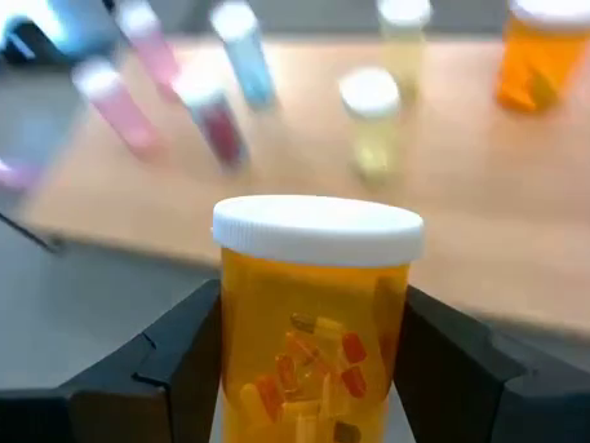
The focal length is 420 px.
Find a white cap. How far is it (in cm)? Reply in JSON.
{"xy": [316, 230], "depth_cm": 7.3}
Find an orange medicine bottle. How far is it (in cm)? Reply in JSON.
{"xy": [310, 339], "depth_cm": 7.8}
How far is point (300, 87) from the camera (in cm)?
30.0
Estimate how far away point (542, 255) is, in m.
0.20
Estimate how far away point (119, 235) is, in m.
0.27
